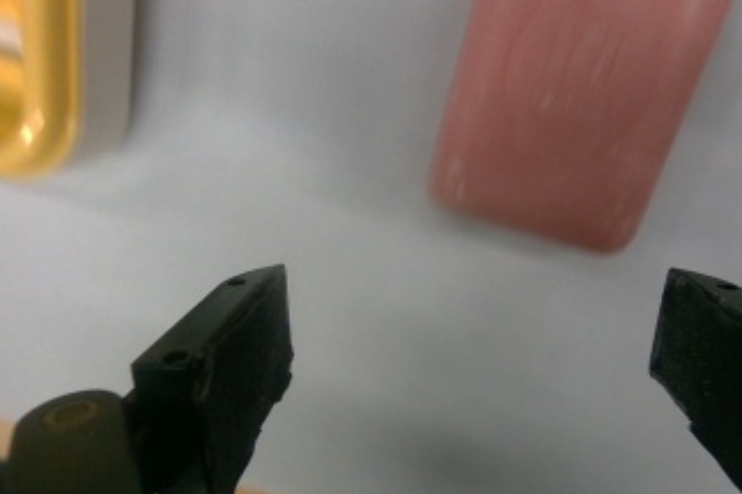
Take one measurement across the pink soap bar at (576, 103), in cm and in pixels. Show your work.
Actual size ≈ 5.1 cm
Edge pixels: (458, 72), (676, 129)
Apparent size = √((676 − 458)² + (129 − 72)²) = 225 px
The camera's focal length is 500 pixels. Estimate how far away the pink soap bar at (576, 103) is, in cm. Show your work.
Distance from the camera = focal length × actual size / apparent size = 500 × 5.1 / 225 = 11.3 cm
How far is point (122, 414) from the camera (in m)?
0.06
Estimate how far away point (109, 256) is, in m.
0.17
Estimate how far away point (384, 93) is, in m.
0.14
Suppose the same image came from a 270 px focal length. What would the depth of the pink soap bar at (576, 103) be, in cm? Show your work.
Distance from the camera = focal length × actual size / apparent size = 270 × 5.1 / 225 = 6.1 cm
